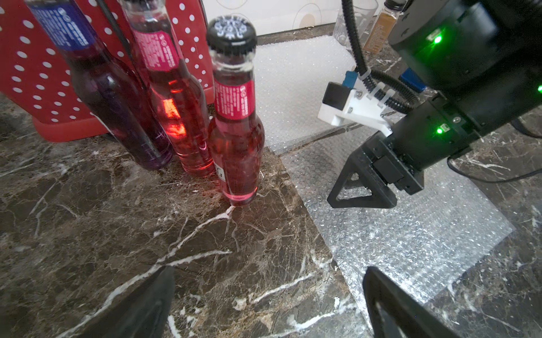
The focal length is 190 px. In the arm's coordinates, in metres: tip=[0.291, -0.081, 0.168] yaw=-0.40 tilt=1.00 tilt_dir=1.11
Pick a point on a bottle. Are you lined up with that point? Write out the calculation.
Bottle: at (108, 88)
Going straight down, the gripper lands at: (256, 282)
Gap right in the picture ≈ -0.148 m
Gap up in the picture ≈ 0.147 m
Picture right, in the arm's axes = (cos(yaw), sin(yaw)) = (cos(-0.40), sin(-0.40)) = (0.921, -0.389)
Picture up, in the arm's axes = (-sin(yaw), cos(yaw)) = (0.389, 0.921)
Move = gap right · picture right + gap up · picture up = -0.148 · (0.921, -0.389) + 0.147 · (0.389, 0.921) = (-0.079, 0.193) m
Target = tip + move = (0.291, -0.081) + (-0.079, 0.193) = (0.212, 0.112) m
Distance to move = √((-0.079)² + 0.193²) = 0.209 m
Lined up (within 0.02 m)? 0.209 ≥ 0.02, so no
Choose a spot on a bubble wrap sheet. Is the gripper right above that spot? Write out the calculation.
Bubble wrap sheet: at (424, 240)
Going straight down, the gripper lands at: (256, 282)
Gap right in the picture ≈ 0.250 m
Gap up in the picture ≈ 0.050 m
Picture right, in the arm's axes = (cos(yaw), sin(yaw)) = (cos(-0.40), sin(-0.40)) = (0.921, -0.389)
Picture up, in the arm's axes = (-sin(yaw), cos(yaw)) = (0.389, 0.921)
Move = gap right · picture right + gap up · picture up = 0.250 · (0.921, -0.389) + 0.050 · (0.389, 0.921) = (0.250, -0.051) m
Target = tip + move = (0.291, -0.081) + (0.250, -0.051) = (0.541, -0.132) m
Distance to move = √(0.250² + (-0.051)²) = 0.255 m
Lined up (within 0.02 m)? 0.255 ≥ 0.02, so no
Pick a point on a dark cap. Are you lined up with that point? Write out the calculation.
Dark cap: at (232, 39)
Going straight down, the gripper lands at: (256, 282)
Gap right in the picture ≈ -0.023 m
Gap up in the picture ≈ 0.100 m
Picture right, in the arm's axes = (cos(yaw), sin(yaw)) = (cos(-0.40), sin(-0.40)) = (0.921, -0.389)
Picture up, in the arm's axes = (-sin(yaw), cos(yaw)) = (0.389, 0.921)
Move = gap right · picture right + gap up · picture up = -0.023 · (0.921, -0.389) + 0.100 · (0.389, 0.921) = (0.018, 0.101) m
Target = tip + move = (0.291, -0.081) + (0.018, 0.101) = (0.309, 0.020) m
Distance to move = √(0.018² + 0.101²) = 0.103 m
Lined up (within 0.02 m)? 0.103 ≥ 0.02, so no
